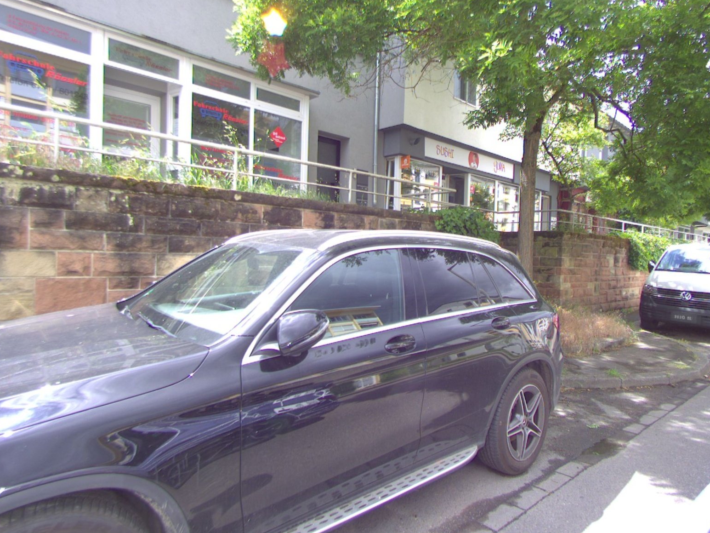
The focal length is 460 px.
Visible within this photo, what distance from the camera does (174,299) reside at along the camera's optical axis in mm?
3079

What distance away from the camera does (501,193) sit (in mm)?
16404

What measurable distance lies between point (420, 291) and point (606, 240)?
32.1 feet

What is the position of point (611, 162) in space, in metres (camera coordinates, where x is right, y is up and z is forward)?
(5.74, 2.24, 10.17)

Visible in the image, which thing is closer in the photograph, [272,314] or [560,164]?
[272,314]

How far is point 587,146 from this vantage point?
11.8m

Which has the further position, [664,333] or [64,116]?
[664,333]

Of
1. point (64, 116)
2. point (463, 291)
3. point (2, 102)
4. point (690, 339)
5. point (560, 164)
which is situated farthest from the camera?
point (560, 164)

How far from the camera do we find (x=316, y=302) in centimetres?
349

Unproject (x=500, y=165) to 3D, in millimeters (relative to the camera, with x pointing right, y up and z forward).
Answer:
(4774, 3189, 14951)

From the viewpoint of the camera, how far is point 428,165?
1357 centimetres

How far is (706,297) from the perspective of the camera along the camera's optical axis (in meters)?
8.93

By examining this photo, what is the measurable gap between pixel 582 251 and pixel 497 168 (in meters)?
5.71

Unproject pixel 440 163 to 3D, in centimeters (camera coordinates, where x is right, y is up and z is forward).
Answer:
(246, 283, 1304)

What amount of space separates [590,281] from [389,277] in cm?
916

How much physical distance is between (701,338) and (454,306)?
8166mm

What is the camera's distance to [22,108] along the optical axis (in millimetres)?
3513

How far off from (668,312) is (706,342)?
3.18 feet

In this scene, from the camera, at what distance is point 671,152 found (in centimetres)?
579

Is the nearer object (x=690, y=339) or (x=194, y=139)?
(x=194, y=139)

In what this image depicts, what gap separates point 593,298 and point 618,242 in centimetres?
185

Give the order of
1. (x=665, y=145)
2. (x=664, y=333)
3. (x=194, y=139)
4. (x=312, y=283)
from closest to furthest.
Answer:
(x=312, y=283)
(x=194, y=139)
(x=665, y=145)
(x=664, y=333)

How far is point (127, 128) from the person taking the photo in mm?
4004
